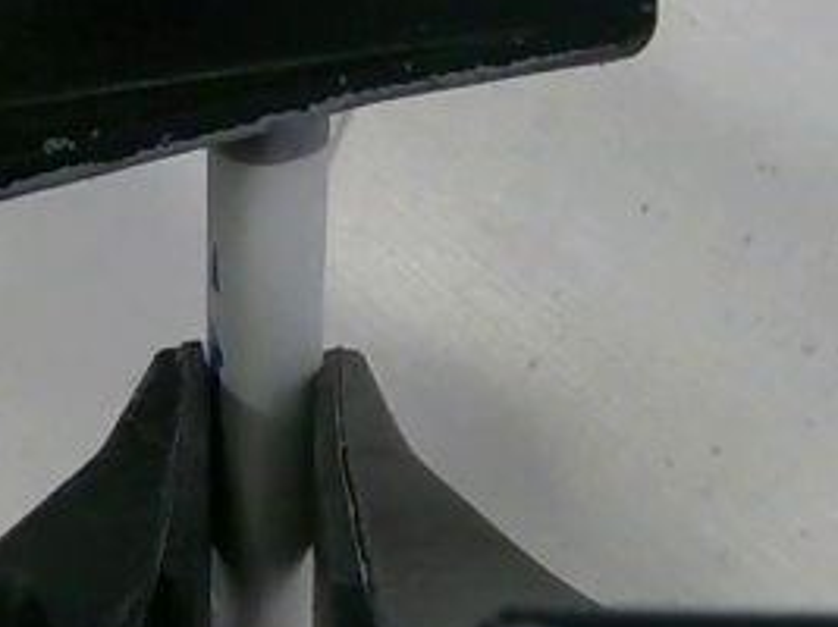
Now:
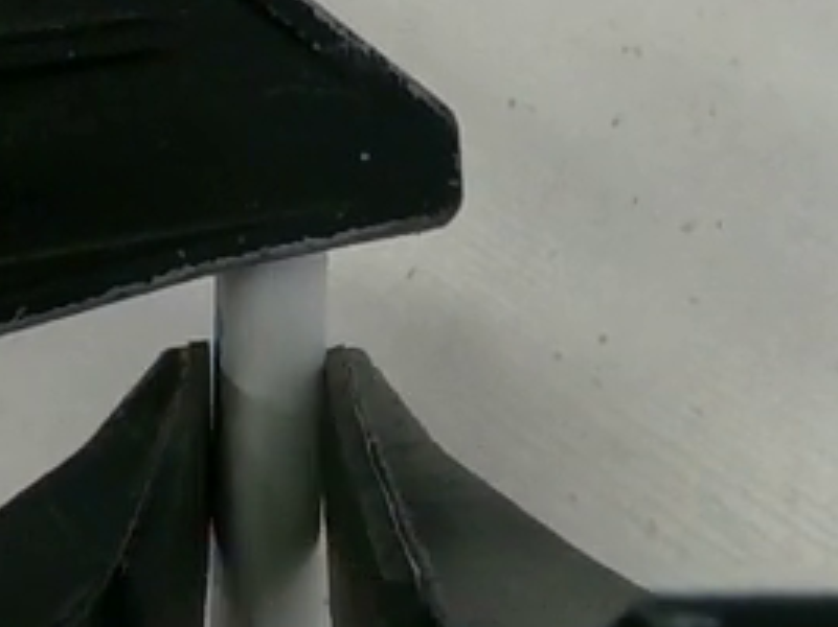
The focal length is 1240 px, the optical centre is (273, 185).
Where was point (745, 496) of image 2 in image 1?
out of view
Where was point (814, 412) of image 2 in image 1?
out of view
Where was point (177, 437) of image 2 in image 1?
on the gripper
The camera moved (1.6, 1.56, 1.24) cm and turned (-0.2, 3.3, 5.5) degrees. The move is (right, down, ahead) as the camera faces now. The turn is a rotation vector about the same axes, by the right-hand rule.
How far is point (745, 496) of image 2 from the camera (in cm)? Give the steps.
In image 1: out of view, so can't triangulate
Estimated depth: about 24.5 cm
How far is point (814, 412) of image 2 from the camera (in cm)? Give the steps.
In image 1: out of view, so can't triangulate
Estimated depth: about 24.7 cm
